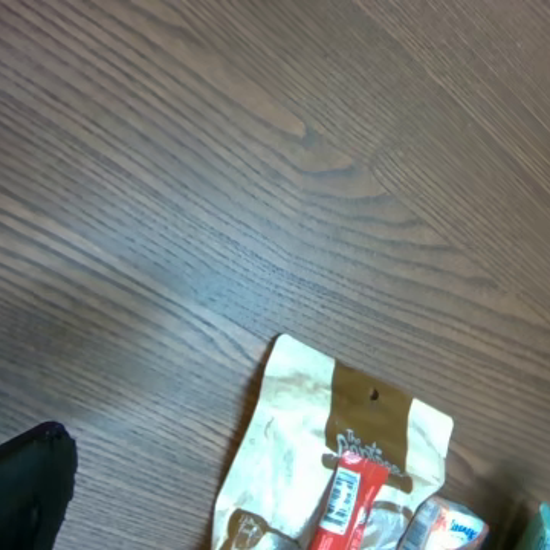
How far does the barcode at column 338, row 512 sit from the gripper fingertips? Report lengths in millimetres. Format: JSON Answer: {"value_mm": 199}
Distance of the beige snack bag at column 332, row 411 from the lens? Report lengths in millimetres. Format: JSON Answer: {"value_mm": 288}
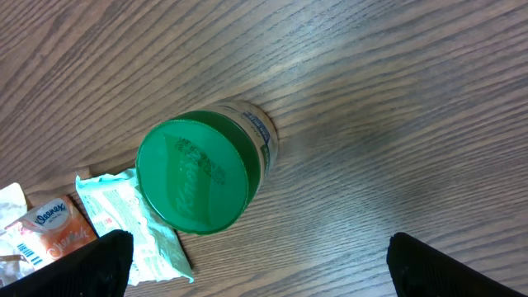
How far does the snack bag at column 50, row 231 sit from the gripper fingertips? Report lengths in millimetres. Format: JSON Answer: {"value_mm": 251}
Distance of the barcode from the lens? Report lengths in millimetres. Format: JSON Answer: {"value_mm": 238}
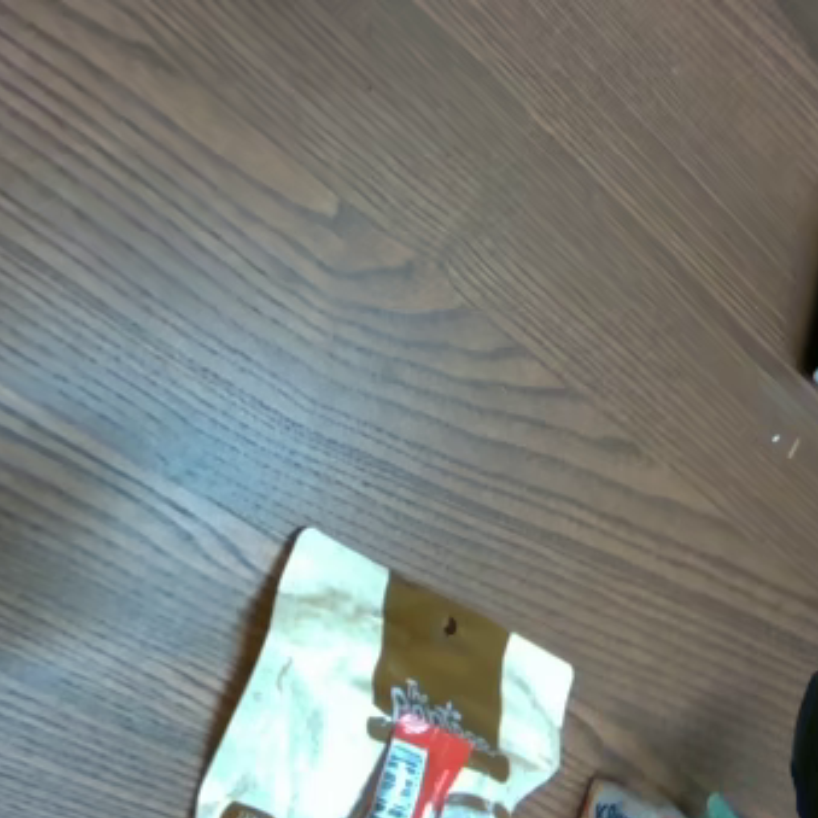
How far does the beige snack bag at column 380, row 652 sit from the gripper fingertips? Report lengths in millimetres. Format: JSON Answer: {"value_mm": 196}
Distance of the barcode from the lens? Report lengths in millimetres. Format: JSON Answer: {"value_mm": 268}
